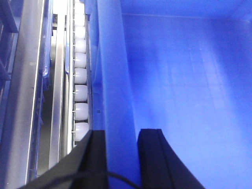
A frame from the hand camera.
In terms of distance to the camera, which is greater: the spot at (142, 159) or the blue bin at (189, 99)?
blue bin at (189, 99)

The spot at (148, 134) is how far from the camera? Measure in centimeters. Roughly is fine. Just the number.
10

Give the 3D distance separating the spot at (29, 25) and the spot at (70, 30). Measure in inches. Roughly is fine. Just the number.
3

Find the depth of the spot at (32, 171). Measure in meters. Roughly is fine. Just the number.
0.27

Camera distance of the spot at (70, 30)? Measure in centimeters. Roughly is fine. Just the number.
39

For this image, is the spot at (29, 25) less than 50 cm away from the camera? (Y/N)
Y.

